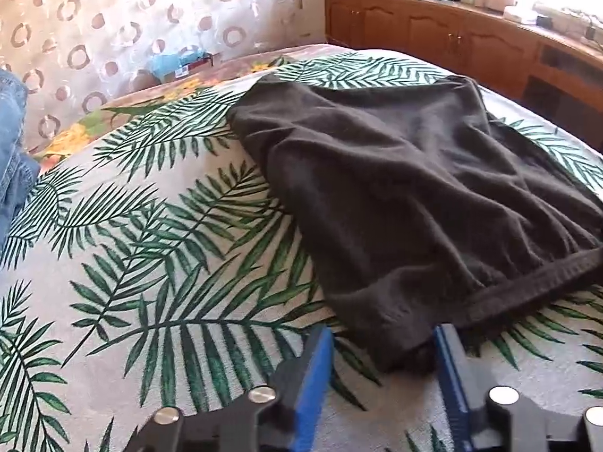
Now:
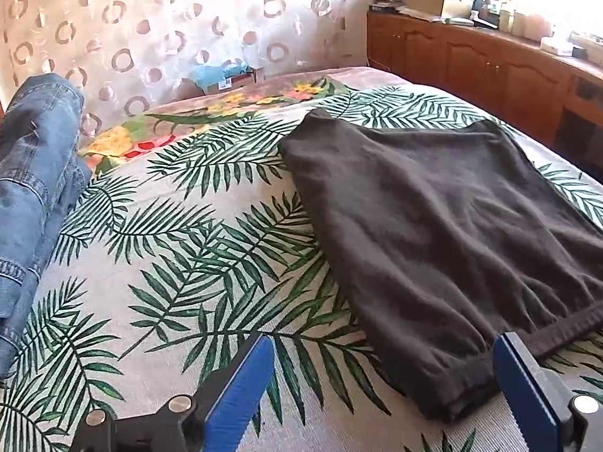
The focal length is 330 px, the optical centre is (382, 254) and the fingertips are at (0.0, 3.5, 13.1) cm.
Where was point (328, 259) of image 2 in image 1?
[280, 228]
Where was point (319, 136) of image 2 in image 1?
[270, 99]
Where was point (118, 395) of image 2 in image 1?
[64, 407]
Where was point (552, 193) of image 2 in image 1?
[527, 146]
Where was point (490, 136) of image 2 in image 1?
[455, 84]
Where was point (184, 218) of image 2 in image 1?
[126, 201]
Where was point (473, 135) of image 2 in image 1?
[437, 86]
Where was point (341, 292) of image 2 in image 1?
[296, 265]
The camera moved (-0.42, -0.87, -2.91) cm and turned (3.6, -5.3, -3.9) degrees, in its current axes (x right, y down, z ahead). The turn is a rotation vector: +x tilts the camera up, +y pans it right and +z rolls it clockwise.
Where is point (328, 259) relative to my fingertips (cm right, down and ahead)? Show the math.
Match in image 1: (280, 228)
Lens distortion: too large to triangulate
Estimated depth: about 19.5 cm
Right of the camera = (x - centre x) * depth / focal length = (328 - 382) * 19.5 / 330 = -3.2 cm
Down from the camera = (y - centre y) * depth / focal length = (259 - 254) * 19.5 / 330 = 0.3 cm
Offset = (right, down, depth) - fingertips = (-3.2, 0.3, 19.5) - (0.0, 3.5, 13.1) = (-3.2, -3.2, 6.4) cm
Between the fingers? no
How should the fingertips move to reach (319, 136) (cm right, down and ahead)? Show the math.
Match in image 1: (270, 99)
Lens distortion: too large to triangulate
Estimated depth: about 27.7 cm
Right of the camera: about -5.7 cm
Down from the camera: about -10.6 cm
Offset = (right, down, depth) - fingertips = (-5.7, -10.6, 27.7) - (0.0, 3.5, 13.1) = (-5.7, -14.1, 14.6) cm
Between the fingers? no
